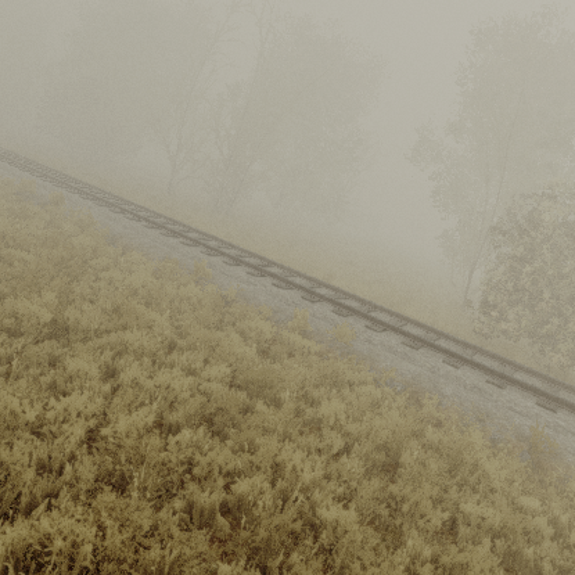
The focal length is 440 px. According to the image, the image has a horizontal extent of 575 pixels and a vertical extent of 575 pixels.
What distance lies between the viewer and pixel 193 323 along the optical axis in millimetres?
9112

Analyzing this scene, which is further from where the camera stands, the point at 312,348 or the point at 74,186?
the point at 74,186

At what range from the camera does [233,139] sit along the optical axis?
2797cm

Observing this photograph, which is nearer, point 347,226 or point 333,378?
point 333,378

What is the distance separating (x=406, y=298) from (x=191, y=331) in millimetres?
11058

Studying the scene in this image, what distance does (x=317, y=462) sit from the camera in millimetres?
5293

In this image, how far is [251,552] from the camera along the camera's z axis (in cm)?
427

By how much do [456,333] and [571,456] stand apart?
768 cm

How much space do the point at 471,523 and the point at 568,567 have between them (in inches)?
48.4

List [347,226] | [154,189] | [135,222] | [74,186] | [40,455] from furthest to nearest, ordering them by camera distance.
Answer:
[347,226] → [154,189] → [74,186] → [135,222] → [40,455]

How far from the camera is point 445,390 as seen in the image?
8.79 meters

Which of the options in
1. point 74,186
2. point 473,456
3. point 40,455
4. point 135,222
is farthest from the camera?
point 74,186

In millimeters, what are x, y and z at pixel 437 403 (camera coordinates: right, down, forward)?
(2731, 2066, 8094)

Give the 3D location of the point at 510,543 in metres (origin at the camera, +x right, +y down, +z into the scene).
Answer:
(2.59, 2.92, 5.27)

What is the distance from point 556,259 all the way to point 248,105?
21632mm

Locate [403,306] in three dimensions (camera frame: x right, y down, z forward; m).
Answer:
(4.26, 0.64, 15.93)

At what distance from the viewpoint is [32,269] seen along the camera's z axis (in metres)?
9.00

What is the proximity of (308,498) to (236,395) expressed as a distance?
177 cm

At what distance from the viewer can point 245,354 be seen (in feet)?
26.9

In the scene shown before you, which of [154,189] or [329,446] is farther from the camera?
[154,189]
